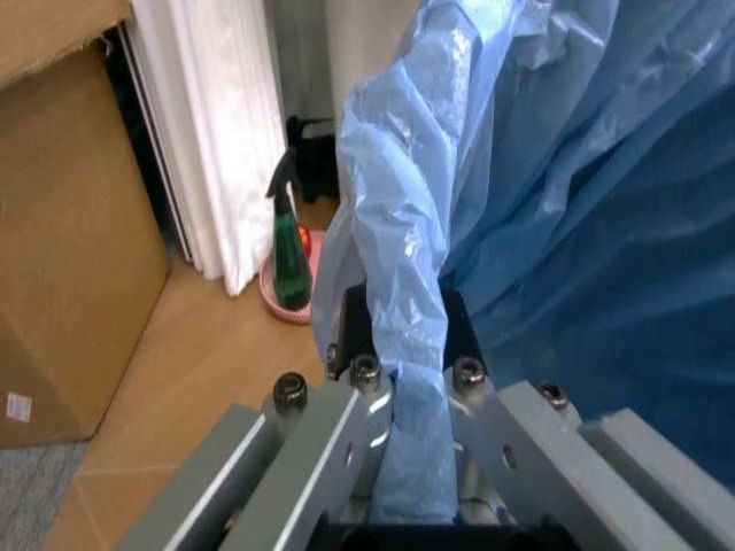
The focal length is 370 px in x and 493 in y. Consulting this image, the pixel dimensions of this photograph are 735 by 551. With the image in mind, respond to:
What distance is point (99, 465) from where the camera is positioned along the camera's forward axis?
0.56 metres

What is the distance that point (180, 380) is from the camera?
2.125 ft

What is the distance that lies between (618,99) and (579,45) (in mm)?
25

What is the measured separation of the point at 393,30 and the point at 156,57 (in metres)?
0.38

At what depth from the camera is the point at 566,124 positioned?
0.15 metres

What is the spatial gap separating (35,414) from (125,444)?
0.401ft

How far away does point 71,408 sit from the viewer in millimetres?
541

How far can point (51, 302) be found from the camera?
0.51 meters

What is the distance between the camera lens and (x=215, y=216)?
2.252 ft

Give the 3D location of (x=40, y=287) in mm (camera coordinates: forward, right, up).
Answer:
(494, -434, -9)

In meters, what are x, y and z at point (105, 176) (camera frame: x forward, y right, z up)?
(0.611, -0.431, 0.126)

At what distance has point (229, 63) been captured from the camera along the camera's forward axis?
24.36 inches

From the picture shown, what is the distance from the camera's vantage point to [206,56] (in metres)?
0.59

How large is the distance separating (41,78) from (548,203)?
63.7cm

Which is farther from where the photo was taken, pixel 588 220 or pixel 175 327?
pixel 175 327

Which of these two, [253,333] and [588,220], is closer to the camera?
[588,220]

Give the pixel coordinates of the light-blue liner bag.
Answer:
(396, 299)

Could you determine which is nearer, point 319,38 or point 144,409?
point 144,409
